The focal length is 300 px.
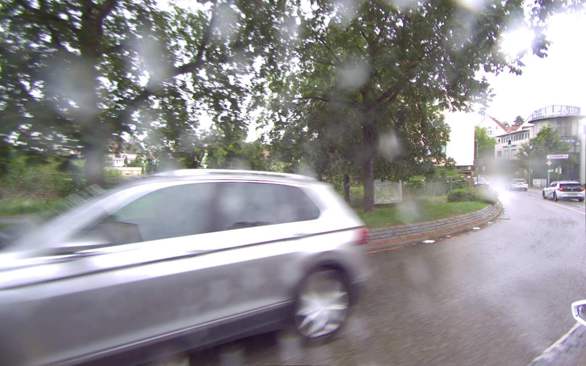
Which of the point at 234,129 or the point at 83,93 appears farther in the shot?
the point at 234,129

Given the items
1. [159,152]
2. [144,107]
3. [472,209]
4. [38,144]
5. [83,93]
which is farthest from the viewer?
[472,209]

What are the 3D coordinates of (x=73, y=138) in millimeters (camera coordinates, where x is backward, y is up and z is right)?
(-5217, 775, -3851)

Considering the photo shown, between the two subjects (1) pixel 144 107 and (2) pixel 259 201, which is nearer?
(2) pixel 259 201

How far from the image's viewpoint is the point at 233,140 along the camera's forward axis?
1288 cm

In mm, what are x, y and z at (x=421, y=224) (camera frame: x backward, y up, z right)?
(-9848, -1234, 4156)

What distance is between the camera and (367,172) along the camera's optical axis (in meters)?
12.0

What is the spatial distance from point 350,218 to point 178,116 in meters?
9.89

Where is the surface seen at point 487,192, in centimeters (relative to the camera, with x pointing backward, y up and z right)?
(-1907, -45, 1218)

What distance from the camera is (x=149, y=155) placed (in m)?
12.2

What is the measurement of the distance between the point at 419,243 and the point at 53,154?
8484 mm

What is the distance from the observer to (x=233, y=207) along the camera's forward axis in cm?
276

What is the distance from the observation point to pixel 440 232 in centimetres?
980

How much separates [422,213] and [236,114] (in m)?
8.16

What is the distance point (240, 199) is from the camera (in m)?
2.73

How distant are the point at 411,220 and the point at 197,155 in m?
8.13

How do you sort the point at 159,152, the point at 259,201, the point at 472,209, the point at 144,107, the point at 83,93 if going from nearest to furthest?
the point at 259,201
the point at 83,93
the point at 144,107
the point at 159,152
the point at 472,209

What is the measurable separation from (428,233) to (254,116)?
7929 mm

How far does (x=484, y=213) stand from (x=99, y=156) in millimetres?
16283

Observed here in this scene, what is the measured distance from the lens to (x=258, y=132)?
13.4 meters

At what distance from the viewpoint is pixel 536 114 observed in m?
61.8

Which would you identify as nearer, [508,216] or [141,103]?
[141,103]

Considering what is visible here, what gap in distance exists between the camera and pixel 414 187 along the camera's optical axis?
99.0 feet
